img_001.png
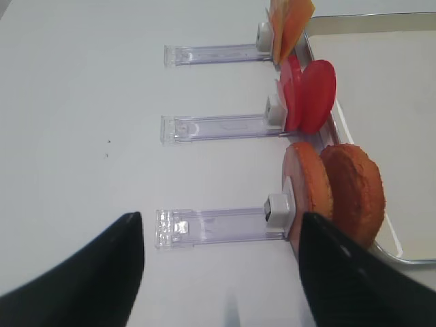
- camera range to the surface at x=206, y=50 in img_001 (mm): 493
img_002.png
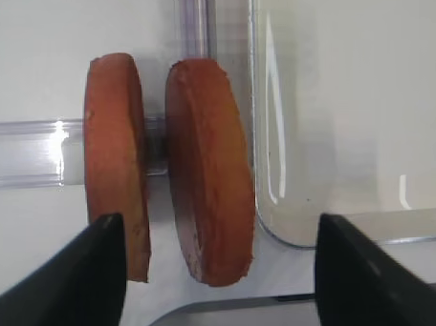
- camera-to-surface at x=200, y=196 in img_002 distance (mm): 159
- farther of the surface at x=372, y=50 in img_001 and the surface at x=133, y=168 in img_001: surface at x=372, y=50 in img_001
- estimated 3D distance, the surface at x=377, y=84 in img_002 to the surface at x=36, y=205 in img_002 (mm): 196
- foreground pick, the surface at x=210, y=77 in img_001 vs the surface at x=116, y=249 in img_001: surface at x=116, y=249 in img_001
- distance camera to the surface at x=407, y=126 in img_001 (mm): 402
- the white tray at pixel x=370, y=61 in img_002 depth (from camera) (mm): 257
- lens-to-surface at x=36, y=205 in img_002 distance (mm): 248
